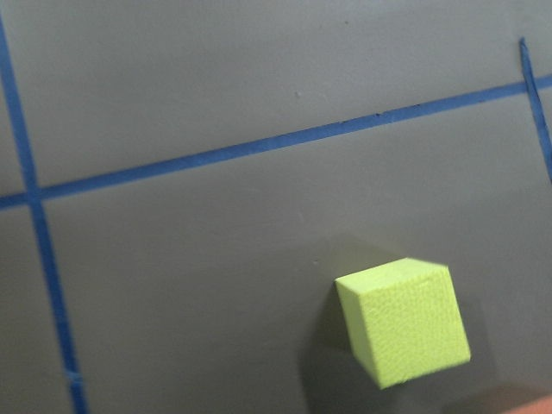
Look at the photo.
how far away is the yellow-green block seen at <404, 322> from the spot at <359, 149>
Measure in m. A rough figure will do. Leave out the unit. 0.14
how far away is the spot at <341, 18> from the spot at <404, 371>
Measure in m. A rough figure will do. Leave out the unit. 0.26
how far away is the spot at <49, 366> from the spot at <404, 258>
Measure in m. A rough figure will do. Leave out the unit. 0.27
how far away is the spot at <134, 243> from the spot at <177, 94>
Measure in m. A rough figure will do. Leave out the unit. 0.12
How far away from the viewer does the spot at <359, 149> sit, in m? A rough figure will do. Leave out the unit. 0.32
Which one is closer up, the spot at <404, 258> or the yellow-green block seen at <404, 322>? yellow-green block seen at <404, 322>
